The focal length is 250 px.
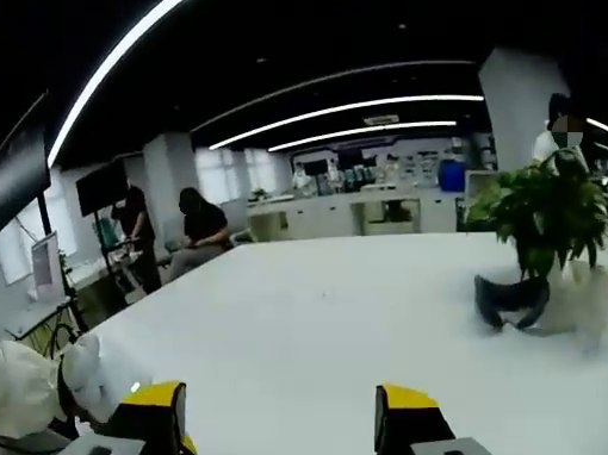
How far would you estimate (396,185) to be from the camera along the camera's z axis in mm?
3079

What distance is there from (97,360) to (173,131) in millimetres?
4235

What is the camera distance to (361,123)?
4.848 m

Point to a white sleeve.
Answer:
(19, 386)

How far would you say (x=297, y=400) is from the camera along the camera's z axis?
294mm

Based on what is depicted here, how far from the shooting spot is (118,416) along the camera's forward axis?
0.054 meters

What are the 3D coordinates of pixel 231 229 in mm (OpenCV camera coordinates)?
(-684, 9, 2333)

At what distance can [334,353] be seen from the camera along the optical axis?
0.393 m

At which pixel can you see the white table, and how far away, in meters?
[323,317], 0.516 meters

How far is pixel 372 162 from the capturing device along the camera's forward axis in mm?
4871

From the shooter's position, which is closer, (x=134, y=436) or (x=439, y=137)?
(x=134, y=436)

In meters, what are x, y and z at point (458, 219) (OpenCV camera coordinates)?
(1.590, -0.136, 2.247)

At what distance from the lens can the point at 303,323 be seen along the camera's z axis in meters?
0.506

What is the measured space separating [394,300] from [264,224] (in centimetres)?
320.9

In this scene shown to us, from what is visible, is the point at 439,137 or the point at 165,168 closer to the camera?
the point at 165,168

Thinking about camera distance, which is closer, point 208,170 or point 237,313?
point 237,313

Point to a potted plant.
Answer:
[544, 216]

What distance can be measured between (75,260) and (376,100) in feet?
17.529

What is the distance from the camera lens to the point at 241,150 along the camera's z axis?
4890mm

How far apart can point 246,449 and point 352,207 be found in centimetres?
261.4
